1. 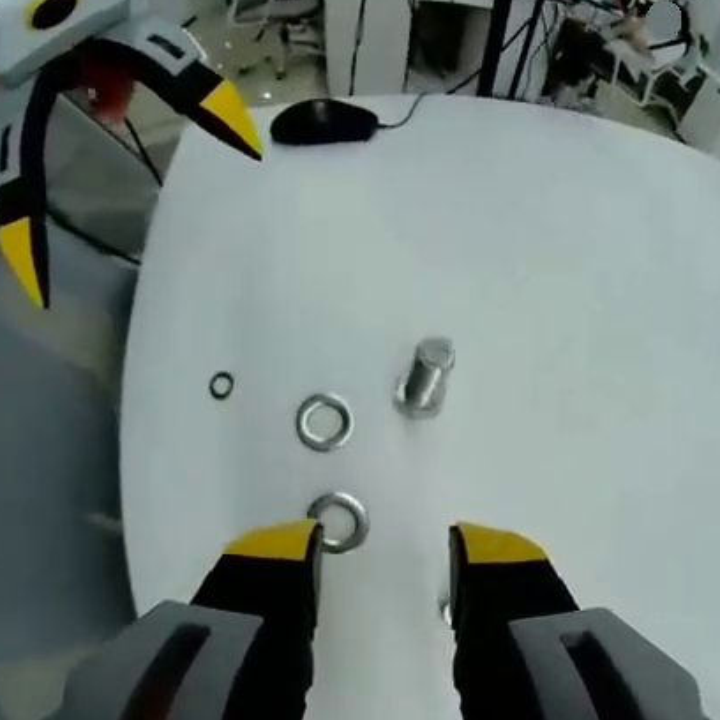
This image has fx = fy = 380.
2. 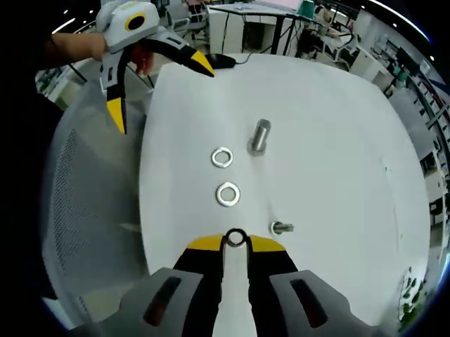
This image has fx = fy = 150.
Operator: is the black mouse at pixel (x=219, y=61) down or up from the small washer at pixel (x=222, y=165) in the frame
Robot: up
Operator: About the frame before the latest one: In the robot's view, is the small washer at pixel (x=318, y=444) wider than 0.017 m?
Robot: yes
